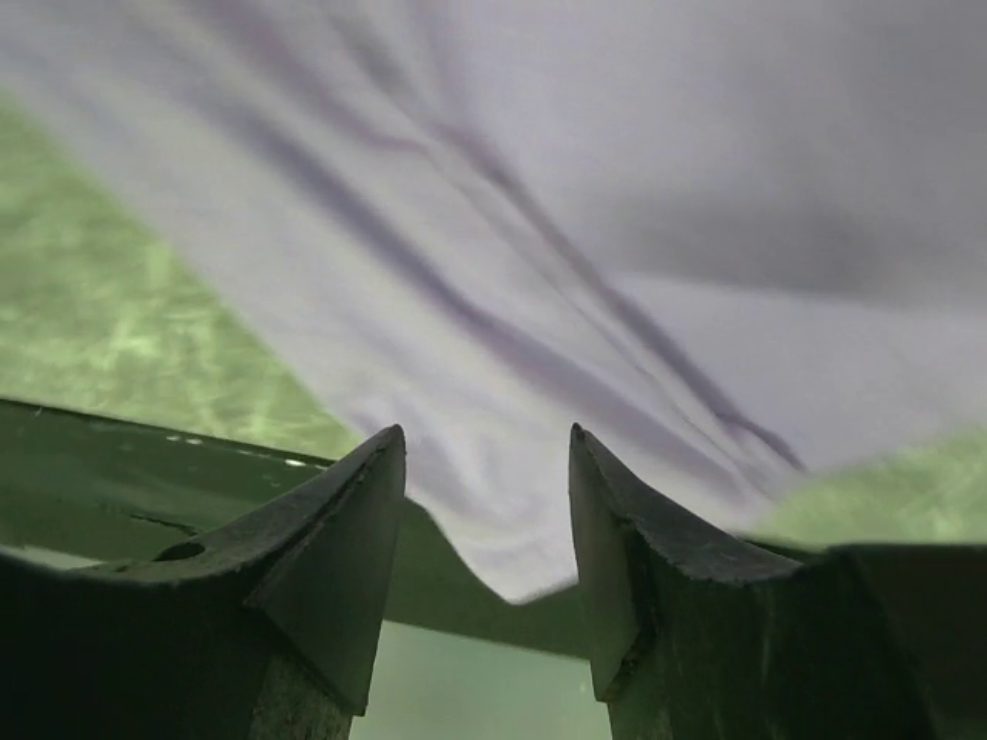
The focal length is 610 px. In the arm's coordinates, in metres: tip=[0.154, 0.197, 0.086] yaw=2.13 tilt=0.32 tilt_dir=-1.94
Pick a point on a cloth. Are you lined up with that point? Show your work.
Cloth: at (670, 227)
Spot straight below the gripper: (536, 292)
Gap right in the picture: about 0.041 m
Gap up in the picture: about 0.028 m
Picture right, in the arm's axes = (cos(yaw), sin(yaw)) = (cos(2.13), sin(2.13)) = (-0.531, 0.848)
Picture up, in the arm's axes = (-sin(yaw), cos(yaw)) = (-0.848, -0.531)
Move = gap right * picture right + gap up * picture up = 0.041 * (-0.531, 0.848) + 0.028 * (-0.848, -0.531) = (-0.046, 0.020) m
Target = tip + move = (0.154, 0.197) + (-0.046, 0.020) = (0.108, 0.217) m
Distance to move = sqrt((-0.046)^2 + 0.020^2) = 0.050 m
Lined up (within 0.02 m)? 0.050 >= 0.02, so no
